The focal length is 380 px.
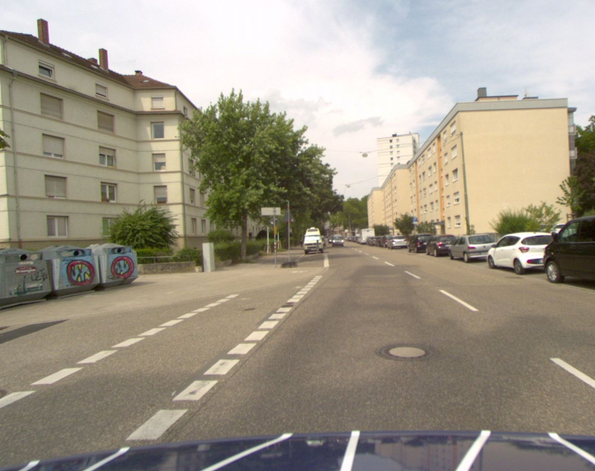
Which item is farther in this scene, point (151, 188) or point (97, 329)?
point (151, 188)

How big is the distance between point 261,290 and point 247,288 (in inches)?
40.7

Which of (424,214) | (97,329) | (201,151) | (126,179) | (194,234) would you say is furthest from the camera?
(424,214)

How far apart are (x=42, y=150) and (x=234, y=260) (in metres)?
16.7

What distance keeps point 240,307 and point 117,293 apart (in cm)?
663

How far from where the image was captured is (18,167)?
2985 centimetres

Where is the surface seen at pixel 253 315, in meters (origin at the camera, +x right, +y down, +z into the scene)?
(-0.86, 1.72, 8.57)

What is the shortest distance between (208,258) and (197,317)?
1112 centimetres

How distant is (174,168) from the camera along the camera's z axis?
3842 centimetres

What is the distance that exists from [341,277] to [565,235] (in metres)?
7.91

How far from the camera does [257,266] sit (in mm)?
24408

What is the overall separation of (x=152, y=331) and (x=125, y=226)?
17583 mm

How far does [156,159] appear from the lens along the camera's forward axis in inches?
1525

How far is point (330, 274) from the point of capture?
16454mm

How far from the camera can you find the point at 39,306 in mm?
12800

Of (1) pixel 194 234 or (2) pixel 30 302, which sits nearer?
(2) pixel 30 302

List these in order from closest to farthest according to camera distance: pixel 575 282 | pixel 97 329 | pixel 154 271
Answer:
1. pixel 97 329
2. pixel 575 282
3. pixel 154 271

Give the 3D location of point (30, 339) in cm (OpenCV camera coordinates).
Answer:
(-510, 205, 848)

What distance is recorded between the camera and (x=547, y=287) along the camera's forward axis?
9500 mm

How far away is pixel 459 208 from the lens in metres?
42.7

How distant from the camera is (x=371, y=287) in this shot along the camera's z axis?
11.1 meters

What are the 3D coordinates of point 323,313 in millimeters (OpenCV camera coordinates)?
(628, 1654, 8109)

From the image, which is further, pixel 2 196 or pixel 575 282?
pixel 2 196
